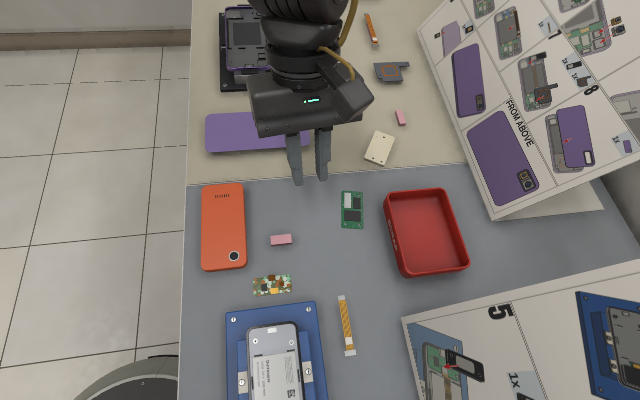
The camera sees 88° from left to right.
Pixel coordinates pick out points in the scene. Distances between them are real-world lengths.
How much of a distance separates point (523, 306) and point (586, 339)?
50 mm

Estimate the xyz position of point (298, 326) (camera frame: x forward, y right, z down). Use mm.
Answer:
(399, -26, 152)

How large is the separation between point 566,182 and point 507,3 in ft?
0.990

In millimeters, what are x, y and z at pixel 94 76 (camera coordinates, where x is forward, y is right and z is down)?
(1582, -1073, -588)

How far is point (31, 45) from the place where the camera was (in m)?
1.601

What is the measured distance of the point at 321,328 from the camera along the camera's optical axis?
40.8cm

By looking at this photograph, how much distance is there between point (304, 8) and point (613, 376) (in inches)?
14.26

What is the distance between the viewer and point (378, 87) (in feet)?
1.964

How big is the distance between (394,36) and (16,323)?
142.4cm

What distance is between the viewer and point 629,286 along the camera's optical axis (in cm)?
24.9

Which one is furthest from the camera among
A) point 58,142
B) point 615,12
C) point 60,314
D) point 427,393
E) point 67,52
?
point 67,52

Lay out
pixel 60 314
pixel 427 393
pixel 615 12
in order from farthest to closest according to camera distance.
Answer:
pixel 60 314 → pixel 615 12 → pixel 427 393

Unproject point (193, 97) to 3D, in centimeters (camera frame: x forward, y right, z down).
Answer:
(55.4, -21.1, -17.1)

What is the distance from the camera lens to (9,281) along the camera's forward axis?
1147 mm

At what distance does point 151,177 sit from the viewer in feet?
4.491

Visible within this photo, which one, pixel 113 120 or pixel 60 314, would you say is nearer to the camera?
pixel 60 314

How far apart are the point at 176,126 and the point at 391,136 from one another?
48.69 inches

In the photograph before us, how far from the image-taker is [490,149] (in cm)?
50.6

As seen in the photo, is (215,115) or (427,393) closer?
(427,393)

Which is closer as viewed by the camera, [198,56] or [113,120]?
[198,56]

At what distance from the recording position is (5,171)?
1.328 m

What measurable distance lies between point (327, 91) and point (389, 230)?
0.747ft

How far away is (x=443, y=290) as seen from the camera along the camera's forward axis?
0.442m
